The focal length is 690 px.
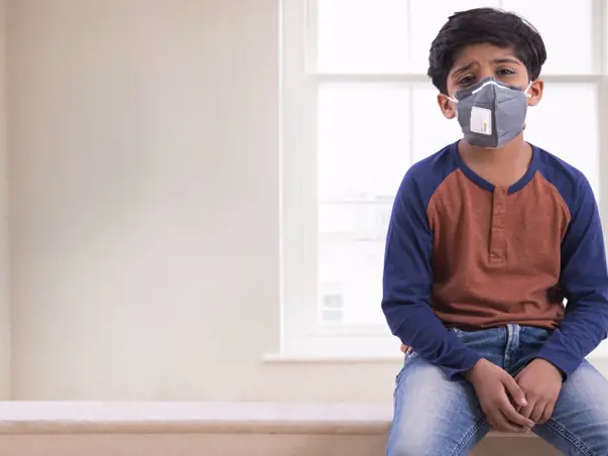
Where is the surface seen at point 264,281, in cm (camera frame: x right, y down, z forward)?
(-15, 20, 258)

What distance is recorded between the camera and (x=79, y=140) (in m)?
2.57

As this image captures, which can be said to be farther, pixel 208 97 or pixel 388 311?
pixel 208 97

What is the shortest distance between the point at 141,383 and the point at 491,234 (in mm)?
1726

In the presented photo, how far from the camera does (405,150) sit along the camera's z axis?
2.74 meters

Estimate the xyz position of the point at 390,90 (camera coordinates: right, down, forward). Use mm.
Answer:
(343, -545, 2743)

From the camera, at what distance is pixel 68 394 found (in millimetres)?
2612

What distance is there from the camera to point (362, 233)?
275cm

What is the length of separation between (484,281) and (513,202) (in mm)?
158

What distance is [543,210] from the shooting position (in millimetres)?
1268

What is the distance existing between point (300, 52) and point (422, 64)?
1.61ft

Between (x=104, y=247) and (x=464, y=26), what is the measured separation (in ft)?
5.60

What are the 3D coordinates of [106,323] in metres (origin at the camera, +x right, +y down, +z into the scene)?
(-0.73, 0.35, 2.59)

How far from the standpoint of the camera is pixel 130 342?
8.50 feet

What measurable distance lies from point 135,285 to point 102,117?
63cm

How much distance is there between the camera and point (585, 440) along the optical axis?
111cm

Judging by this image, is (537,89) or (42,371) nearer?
(537,89)

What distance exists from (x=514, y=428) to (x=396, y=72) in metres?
1.82

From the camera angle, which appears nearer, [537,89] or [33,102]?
[537,89]

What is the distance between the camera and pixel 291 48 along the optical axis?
2656 millimetres

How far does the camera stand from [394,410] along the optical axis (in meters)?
1.21
